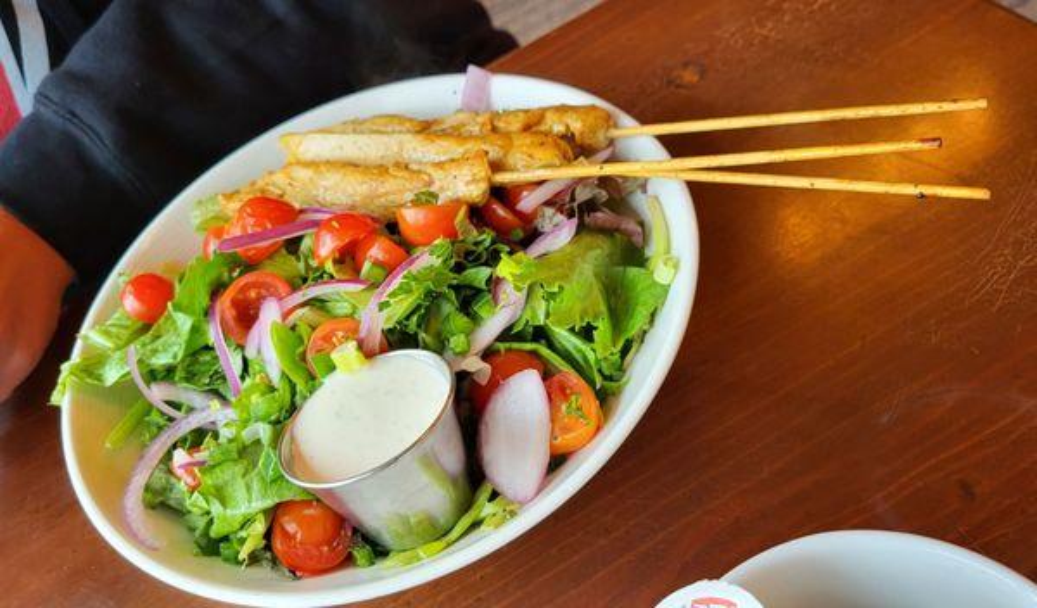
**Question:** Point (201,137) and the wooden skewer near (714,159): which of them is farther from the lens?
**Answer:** Point (201,137).

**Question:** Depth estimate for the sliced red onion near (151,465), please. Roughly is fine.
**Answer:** 54 cm.

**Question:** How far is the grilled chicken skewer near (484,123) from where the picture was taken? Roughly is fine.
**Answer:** 58 cm.

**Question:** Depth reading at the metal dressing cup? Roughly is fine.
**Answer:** 47 cm.

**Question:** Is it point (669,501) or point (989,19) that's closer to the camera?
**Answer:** Point (669,501).

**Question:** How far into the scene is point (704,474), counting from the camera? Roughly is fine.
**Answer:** 48 cm.

